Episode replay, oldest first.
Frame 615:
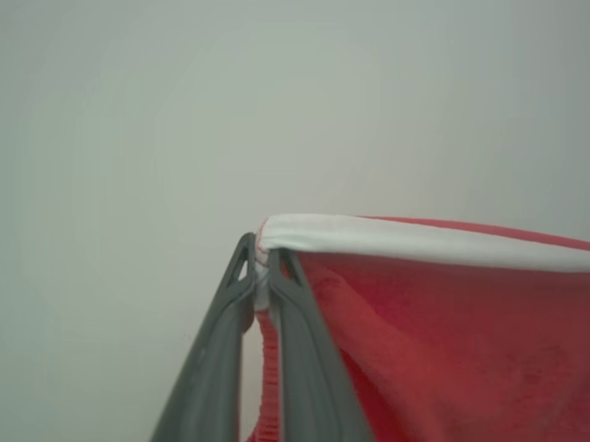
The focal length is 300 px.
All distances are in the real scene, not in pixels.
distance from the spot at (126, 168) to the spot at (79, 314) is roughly fourteen centimetres
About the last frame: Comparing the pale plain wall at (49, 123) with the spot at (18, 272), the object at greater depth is the pale plain wall at (49, 123).
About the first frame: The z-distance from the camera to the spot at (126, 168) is twenty-seven centimetres.
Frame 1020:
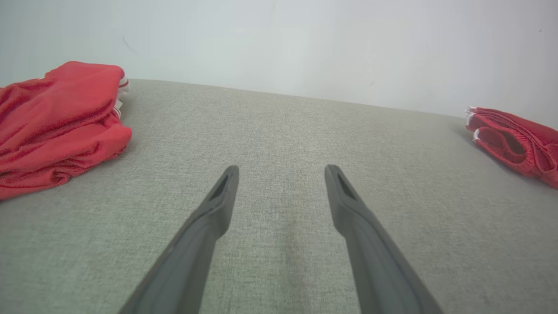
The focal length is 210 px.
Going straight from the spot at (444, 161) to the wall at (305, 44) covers thirty-eight centimetres.
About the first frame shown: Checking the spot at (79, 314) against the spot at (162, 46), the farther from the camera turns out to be the spot at (162, 46).
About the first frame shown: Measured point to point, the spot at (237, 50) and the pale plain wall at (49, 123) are twenty-one centimetres apart.
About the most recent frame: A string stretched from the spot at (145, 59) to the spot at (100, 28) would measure ten centimetres.
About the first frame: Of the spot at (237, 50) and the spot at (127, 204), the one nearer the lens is the spot at (127, 204).
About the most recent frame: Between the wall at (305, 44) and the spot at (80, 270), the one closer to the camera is the spot at (80, 270).
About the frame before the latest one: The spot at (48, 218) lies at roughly twenty-three centimetres from the camera.
